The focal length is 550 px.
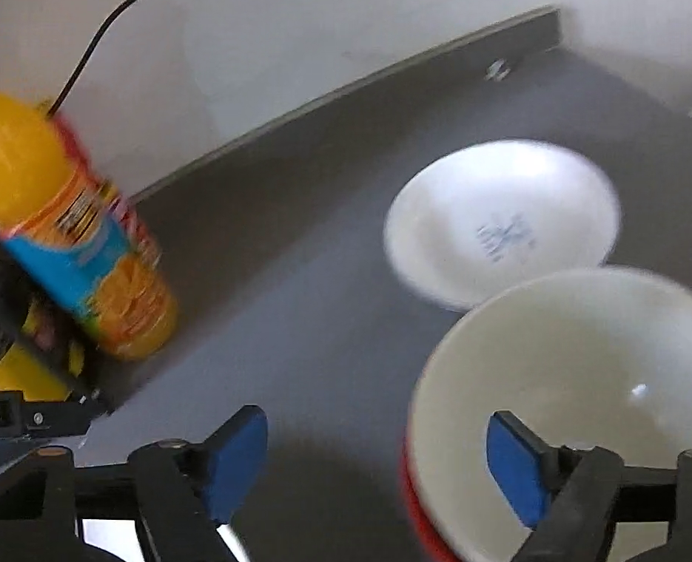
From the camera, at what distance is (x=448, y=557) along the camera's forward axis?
202mm

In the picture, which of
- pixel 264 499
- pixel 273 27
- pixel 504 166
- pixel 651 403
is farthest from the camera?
pixel 273 27

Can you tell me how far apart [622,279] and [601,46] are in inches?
20.84

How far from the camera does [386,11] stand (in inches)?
20.03

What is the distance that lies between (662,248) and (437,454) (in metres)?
0.257

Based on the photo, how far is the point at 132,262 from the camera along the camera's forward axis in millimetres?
417

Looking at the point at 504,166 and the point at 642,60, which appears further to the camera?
the point at 642,60

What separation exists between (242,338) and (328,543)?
188mm

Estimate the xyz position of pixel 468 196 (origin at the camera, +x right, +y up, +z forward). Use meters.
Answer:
(0.100, 0.070, 0.437)

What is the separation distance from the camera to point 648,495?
7.7 cm

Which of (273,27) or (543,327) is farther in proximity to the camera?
(273,27)

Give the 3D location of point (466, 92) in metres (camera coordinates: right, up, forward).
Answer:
(0.130, 0.207, 0.562)

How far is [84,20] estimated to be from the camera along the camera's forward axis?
0.416 metres

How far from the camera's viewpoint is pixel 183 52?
1.548 feet

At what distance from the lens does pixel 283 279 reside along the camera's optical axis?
46.4cm

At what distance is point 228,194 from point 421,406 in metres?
0.399

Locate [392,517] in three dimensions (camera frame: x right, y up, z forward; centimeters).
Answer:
(2.7, -14.1, 30.4)

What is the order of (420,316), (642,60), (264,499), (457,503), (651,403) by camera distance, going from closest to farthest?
1. (457,503)
2. (651,403)
3. (264,499)
4. (420,316)
5. (642,60)

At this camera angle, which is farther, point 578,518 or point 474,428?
point 474,428

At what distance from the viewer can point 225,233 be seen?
0.533m

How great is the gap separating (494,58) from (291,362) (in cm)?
40.4

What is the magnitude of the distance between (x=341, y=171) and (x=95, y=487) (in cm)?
47.9

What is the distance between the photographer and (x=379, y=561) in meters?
0.288
